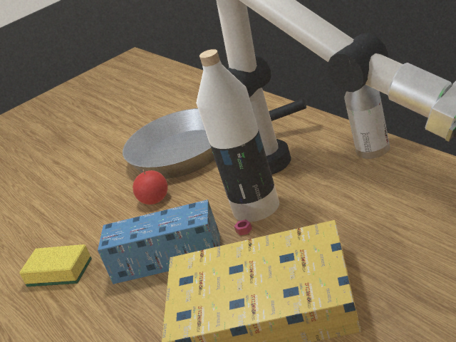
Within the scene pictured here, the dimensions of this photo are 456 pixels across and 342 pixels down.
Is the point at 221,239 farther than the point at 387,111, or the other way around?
the point at 387,111

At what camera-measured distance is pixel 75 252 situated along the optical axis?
1355mm

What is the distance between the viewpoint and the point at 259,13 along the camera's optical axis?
4.094 ft

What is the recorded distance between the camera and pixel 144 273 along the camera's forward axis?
129.1cm

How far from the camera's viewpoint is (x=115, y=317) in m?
1.224

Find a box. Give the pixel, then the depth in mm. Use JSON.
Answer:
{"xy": [262, 290], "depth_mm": 1092}

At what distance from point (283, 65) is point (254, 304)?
2612mm

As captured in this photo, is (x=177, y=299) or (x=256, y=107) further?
(x=256, y=107)

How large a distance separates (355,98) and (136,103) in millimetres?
744

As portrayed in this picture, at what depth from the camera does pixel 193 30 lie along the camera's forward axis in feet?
14.227

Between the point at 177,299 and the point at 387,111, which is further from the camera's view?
the point at 387,111

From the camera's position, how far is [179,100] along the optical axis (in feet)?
6.175

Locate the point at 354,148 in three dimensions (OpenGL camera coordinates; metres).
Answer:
(0.245, 0.043, -1.463)

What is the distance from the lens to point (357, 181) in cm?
136.5

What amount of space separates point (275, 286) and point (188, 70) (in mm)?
1055

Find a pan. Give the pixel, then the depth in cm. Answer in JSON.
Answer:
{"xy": [180, 142], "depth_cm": 167.6}

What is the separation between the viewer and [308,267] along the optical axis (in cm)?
110.8

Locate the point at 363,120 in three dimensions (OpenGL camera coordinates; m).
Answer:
(0.245, 0.093, -1.375)

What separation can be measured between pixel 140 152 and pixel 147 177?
0.219 m
